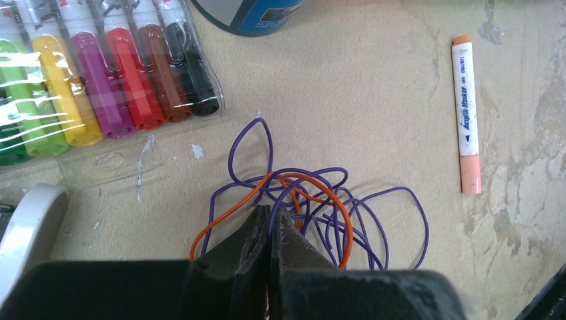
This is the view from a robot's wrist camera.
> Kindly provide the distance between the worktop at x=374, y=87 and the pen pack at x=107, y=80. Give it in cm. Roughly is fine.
15
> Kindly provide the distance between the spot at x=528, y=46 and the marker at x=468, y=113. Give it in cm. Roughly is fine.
13
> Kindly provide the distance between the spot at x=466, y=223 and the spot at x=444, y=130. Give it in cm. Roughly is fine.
8
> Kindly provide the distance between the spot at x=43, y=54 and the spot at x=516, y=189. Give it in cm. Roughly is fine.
35
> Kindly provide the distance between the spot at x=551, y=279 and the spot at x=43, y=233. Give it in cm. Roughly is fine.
40
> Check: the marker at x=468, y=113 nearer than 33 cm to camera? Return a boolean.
true
